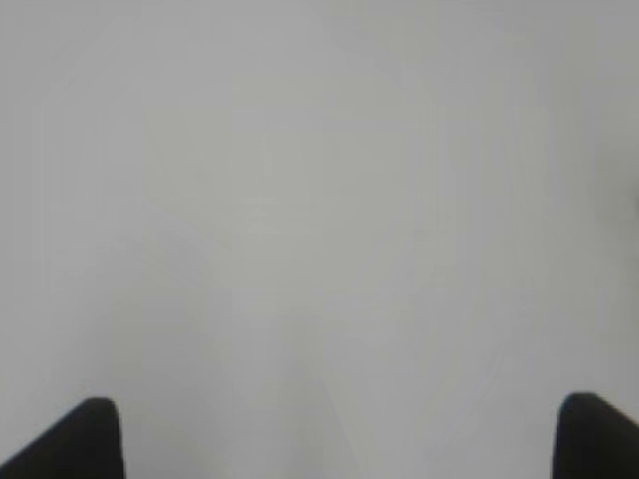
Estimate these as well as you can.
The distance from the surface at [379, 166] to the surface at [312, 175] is 4.5 centimetres.
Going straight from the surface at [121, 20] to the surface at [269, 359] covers 33.8 centimetres.
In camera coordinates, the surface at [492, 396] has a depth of 33.8 centimetres.
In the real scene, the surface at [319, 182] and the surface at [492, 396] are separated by 17.2 centimetres, point to point.
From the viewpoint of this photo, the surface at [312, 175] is 44.1 centimetres away.
